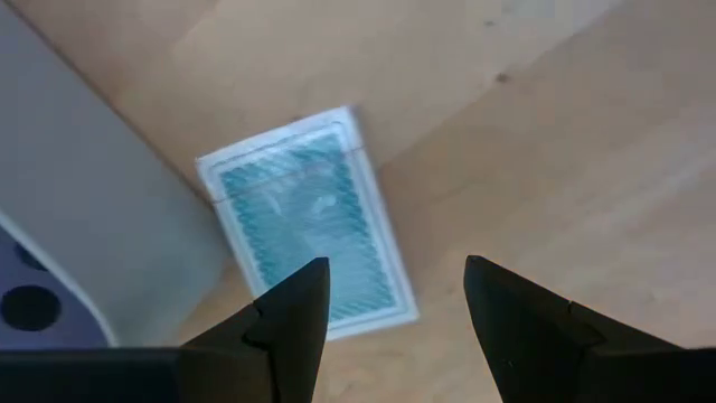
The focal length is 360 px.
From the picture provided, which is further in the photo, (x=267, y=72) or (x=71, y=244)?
(x=267, y=72)

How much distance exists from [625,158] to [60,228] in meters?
0.194

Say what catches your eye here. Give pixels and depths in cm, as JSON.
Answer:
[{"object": "grey bin", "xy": [78, 213], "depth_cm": 10.8}]

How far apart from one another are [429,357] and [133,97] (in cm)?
18.5

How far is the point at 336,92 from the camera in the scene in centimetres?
15.0

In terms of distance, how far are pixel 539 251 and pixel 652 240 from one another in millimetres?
44

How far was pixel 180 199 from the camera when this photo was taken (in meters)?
0.155

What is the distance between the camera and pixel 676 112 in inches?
5.30

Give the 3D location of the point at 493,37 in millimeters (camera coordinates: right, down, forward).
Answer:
(50, -64, 137)

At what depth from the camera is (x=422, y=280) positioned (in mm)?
167

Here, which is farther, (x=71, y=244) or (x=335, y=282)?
(x=335, y=282)

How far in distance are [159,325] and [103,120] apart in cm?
8.9

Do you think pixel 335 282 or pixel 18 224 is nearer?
pixel 18 224

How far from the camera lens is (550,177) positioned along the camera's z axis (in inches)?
5.80

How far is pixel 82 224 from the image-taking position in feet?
0.351

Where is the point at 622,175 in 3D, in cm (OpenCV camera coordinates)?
(10.4, -1.2, 14.3)

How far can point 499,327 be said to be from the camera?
0.084 metres

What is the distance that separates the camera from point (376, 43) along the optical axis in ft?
0.469
